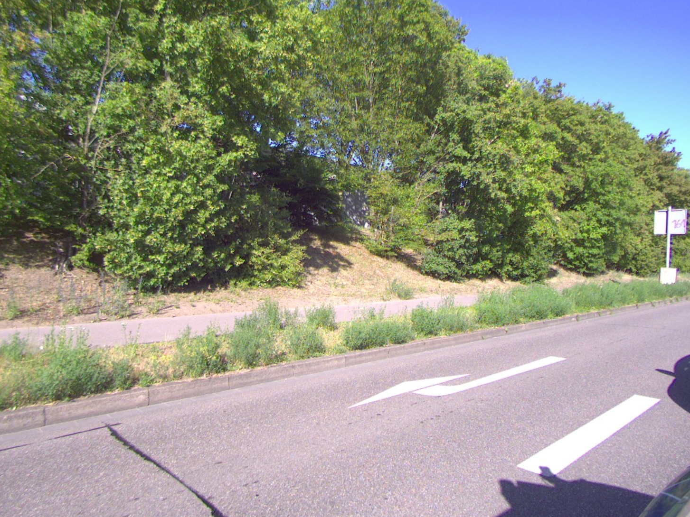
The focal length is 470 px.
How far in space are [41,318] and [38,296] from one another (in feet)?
2.56

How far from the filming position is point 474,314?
10.1 m

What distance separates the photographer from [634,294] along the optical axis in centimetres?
1738

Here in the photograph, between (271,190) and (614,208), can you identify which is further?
(614,208)

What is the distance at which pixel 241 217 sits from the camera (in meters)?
13.9

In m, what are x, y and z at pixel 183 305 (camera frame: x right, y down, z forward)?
(-3.48, 0.98, 9.86)

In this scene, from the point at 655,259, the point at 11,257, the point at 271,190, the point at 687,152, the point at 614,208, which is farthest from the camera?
the point at 687,152

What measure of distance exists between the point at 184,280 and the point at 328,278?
482 centimetres

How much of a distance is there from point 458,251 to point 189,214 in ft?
37.0

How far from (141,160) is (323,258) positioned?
25.4ft

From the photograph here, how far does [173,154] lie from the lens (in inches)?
384

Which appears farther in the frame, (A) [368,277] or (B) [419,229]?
(B) [419,229]

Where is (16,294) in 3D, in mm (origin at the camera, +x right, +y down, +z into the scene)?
(-6262, 660, 8414)

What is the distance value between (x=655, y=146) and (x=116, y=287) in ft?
147

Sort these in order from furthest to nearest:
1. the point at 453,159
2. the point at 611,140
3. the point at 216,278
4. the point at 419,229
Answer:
1. the point at 611,140
2. the point at 419,229
3. the point at 453,159
4. the point at 216,278

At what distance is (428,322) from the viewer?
8781mm

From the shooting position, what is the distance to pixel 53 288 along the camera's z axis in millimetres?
8981

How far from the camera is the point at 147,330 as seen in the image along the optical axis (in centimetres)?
760

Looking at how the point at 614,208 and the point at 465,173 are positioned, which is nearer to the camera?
the point at 465,173

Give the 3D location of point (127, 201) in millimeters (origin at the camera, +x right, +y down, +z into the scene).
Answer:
(-4543, -1145, 9462)

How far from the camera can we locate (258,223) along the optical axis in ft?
42.5

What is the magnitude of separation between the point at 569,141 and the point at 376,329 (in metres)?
26.7

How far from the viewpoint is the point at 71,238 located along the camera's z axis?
10.9 m
